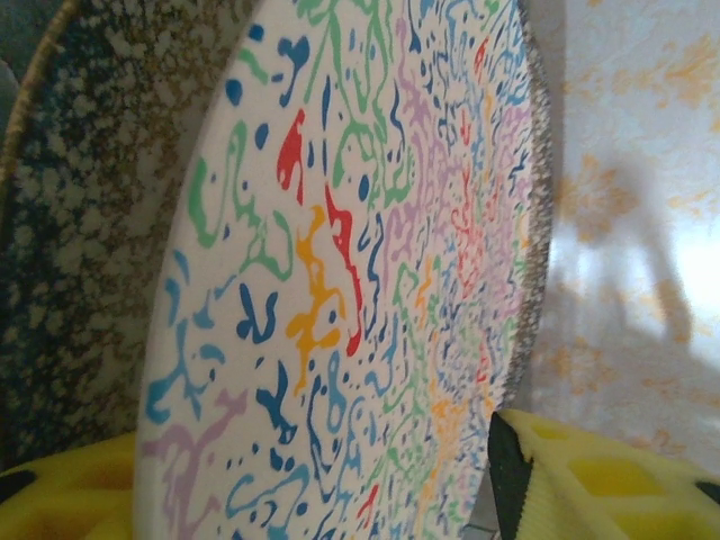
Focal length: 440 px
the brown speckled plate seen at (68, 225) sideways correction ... 5.0 cm to the left
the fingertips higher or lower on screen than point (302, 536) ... higher
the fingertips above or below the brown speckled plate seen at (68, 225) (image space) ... below
